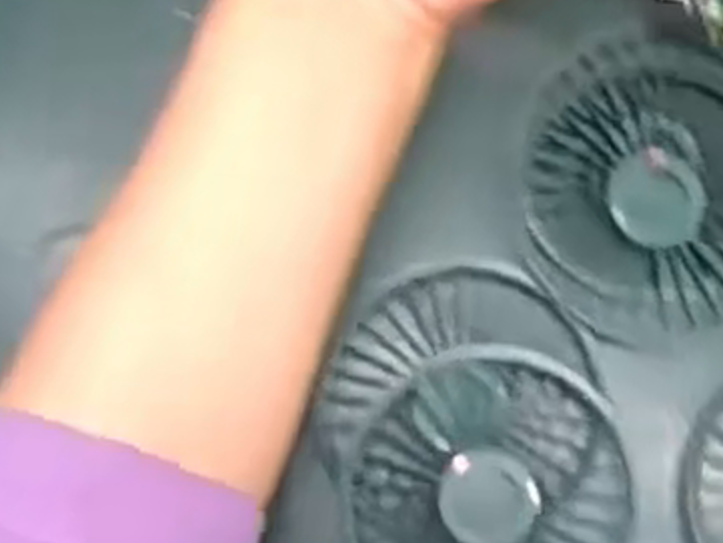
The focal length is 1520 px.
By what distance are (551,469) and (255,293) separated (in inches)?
4.79

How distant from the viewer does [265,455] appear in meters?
0.429

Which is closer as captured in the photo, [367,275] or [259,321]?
[259,321]

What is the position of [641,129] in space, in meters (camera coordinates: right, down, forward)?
(0.088, -0.044, 0.468)

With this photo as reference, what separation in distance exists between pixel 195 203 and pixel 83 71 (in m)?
0.177

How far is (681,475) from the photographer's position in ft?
1.555

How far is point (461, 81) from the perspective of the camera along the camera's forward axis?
0.463 m

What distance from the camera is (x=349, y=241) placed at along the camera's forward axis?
422mm

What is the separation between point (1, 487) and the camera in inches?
16.04

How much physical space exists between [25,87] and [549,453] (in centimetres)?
23.1

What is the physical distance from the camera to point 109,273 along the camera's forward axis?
15.98 inches

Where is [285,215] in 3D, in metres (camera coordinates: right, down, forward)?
(-0.020, -0.015, 0.403)

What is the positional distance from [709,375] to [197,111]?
184 millimetres

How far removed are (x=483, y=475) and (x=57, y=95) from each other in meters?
0.217

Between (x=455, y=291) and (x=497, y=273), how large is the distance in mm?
16

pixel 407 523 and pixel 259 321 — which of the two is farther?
pixel 407 523

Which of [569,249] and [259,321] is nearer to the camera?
[259,321]

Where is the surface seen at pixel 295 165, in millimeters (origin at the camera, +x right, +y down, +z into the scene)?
(-17, -28, 400)

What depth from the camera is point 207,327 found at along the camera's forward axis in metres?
0.403

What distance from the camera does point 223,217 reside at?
0.399m

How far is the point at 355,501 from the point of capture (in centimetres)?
47.4
